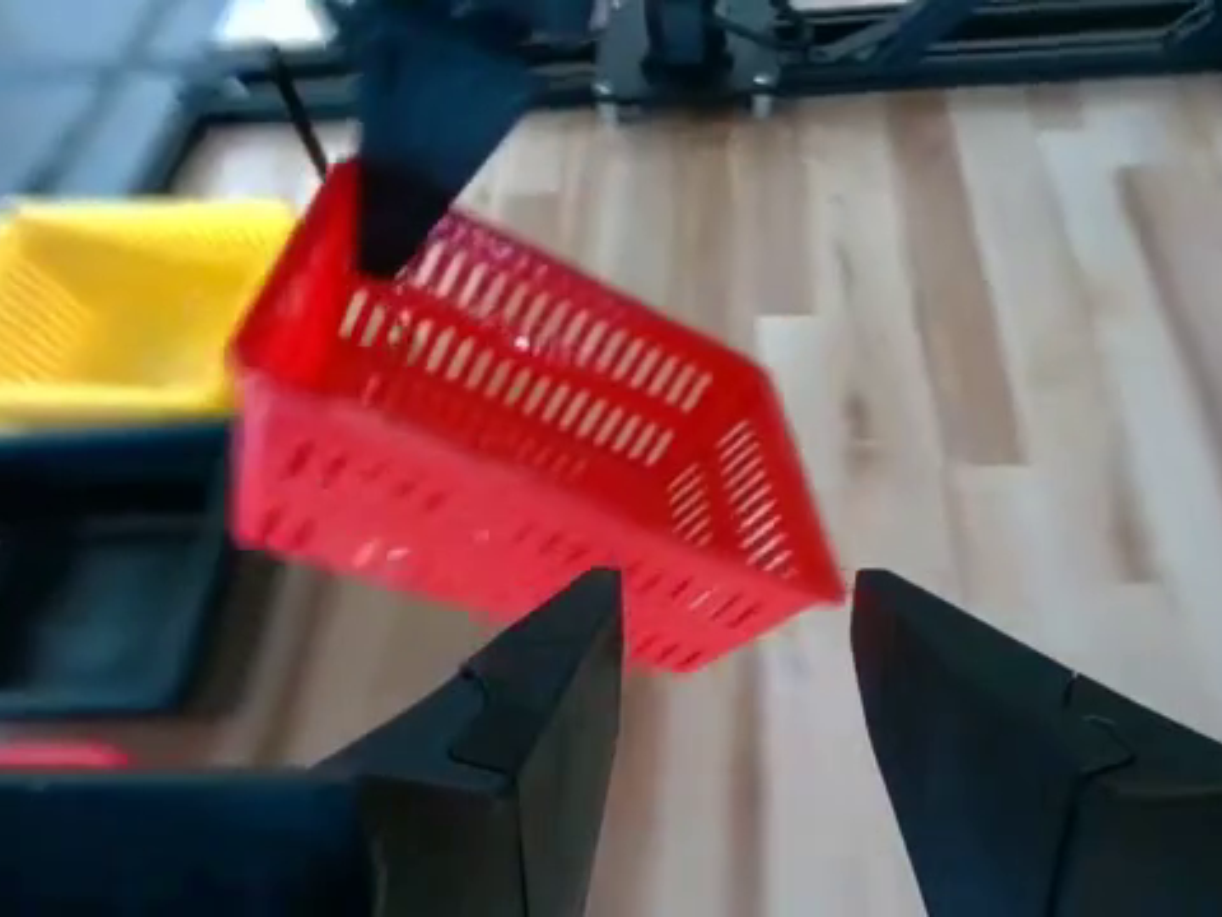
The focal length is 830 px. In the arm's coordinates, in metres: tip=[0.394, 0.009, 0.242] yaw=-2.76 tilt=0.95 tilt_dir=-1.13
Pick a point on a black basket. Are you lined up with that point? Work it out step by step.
Black basket: pixel (42, 538)
Spot straight below the gripper: (759, 883)
Error right in the image ~ -0.347 m
Error up in the image ~ 0.151 m
Image right, in the arm's axes = (cos(yaw), sin(yaw)) = (cos(-2.76), sin(-2.76)) = (-0.928, -0.372)
Image up, in the arm's axes = (-sin(yaw), cos(yaw)) = (0.372, -0.928)
Move = error right * image right + error up * image up = -0.347 * (-0.928, -0.372) + 0.151 * (0.372, -0.928) = (0.378, -0.011) m
Goal = tip + move = (0.394, 0.009) + (0.378, -0.011) = (0.772, -0.002) m
Length of the move = sqrt(0.378**2 + (-0.011)**2) = 0.378 m
Lined up (within 0.02 m)? 0.378 >= 0.02, so no
